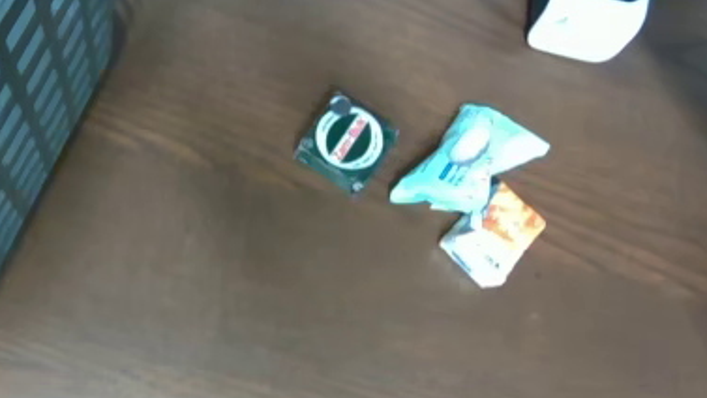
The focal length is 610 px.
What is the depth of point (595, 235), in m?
0.532
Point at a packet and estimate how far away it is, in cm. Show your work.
Pixel: (490, 143)
Edge pixels: (436, 209), (511, 120)
Size in the image = √((511 - 436)² + (209 - 120)²) = 116 px
Real size ≈ 9.8 cm
Depth = focal length · real size / size in the image = 610 · 9.8 / 116 = 51.5 cm
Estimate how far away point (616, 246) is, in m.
0.532
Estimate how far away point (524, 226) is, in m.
0.490
